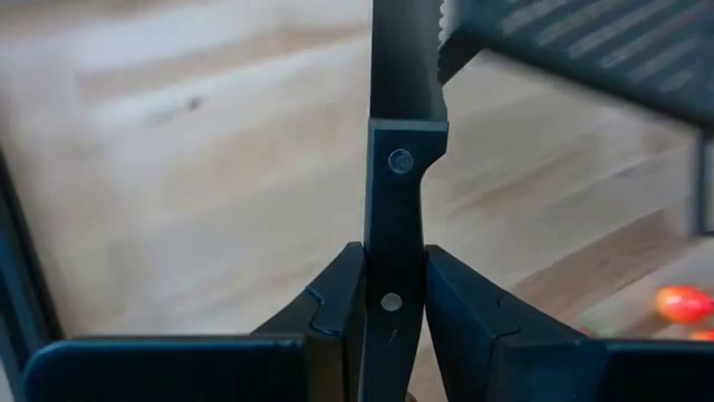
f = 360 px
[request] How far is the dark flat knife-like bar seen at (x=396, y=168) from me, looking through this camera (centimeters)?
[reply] ~8.9 cm
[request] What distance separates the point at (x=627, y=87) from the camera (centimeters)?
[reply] ~15.1 cm
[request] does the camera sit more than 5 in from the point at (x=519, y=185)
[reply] Yes
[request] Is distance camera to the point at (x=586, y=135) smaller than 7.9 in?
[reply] No
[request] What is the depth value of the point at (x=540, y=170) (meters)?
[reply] ~0.297 m
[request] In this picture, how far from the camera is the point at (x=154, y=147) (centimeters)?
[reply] ~23.8 cm
